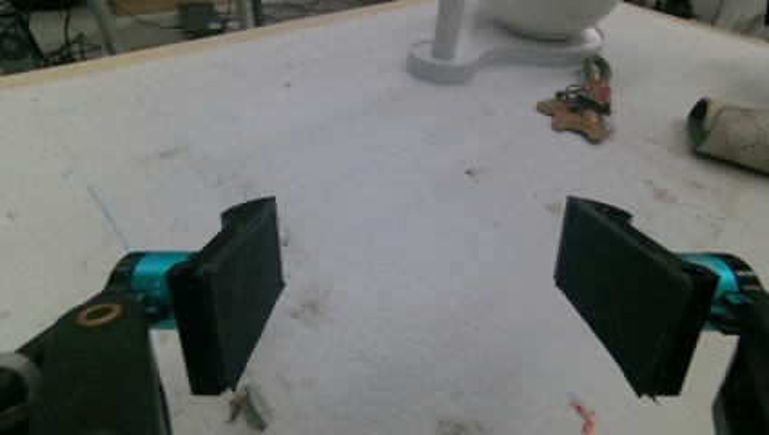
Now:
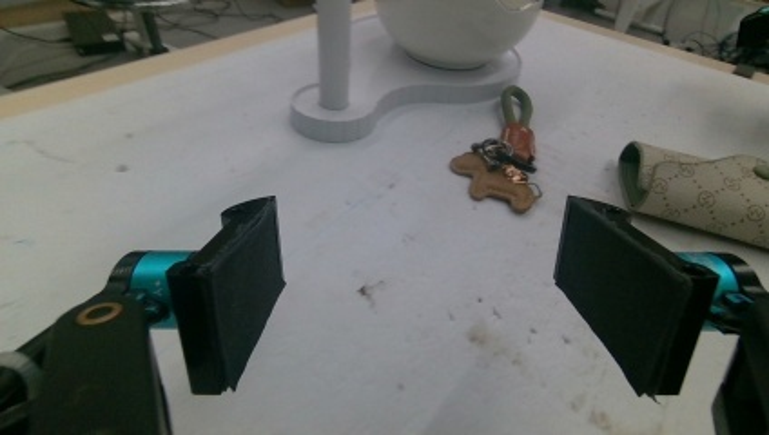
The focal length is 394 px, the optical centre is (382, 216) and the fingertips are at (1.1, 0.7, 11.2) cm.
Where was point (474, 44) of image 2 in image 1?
[564, 15]
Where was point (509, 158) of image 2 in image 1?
[588, 101]
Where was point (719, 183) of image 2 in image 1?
out of view
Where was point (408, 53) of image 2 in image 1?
[504, 25]
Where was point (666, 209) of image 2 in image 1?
[726, 147]
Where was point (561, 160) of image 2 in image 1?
[634, 113]
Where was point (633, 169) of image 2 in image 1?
[700, 120]
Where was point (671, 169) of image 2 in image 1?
[734, 113]
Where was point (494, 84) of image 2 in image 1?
[578, 52]
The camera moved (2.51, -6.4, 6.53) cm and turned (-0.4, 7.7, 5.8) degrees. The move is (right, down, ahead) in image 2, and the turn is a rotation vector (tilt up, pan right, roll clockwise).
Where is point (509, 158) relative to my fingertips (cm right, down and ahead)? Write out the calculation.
Match in image 1: (588, 101)
Lens distortion: small
Corrected for the turn = (588, 101) rotated by (0.4, -7.7, -5.8) degrees = (513, 88)
Shift in y = 88 - 158 = -70 px
Pixels from centre = 88 - 216 = -128 px
Depth = (focal length * move down - pixels from centre * move ahead) / shift = (394 * (-6.4) - (-128) * 6.53) / (-70) = (-2521.6 - (-835.84)) / (-70) = -1685.76 / (-70) = 24.1 cm
Right of the camera = (x - centre x) * depth / focal length = (509 - 382) * 24.1 / 394 = 7.8 cm
Down from the camera = (y - centre y) * depth / focal length = (158 - 216) * 24.1 / 394 = -3.5 cm
Offset = (right, down, depth) - fingertips = (7.8, -3.5, 24.1) - (1.1, 0.7, 11.2) = (6.7, -4.2, 12.9) cm
Between the fingers? no
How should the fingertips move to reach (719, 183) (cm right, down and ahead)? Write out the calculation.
Match in image 1: out of view, so can't triangulate
Estimated depth ~ 21.3 cm
Right of the camera ~ 18.4 cm
Down from the camera ~ -1.8 cm
Offset = (right, down, depth) - fingertips = (18.4, -1.8, 21.3) - (1.1, 0.7, 11.2) = (17.3, -2.5, 10.1) cm
Between the fingers? no
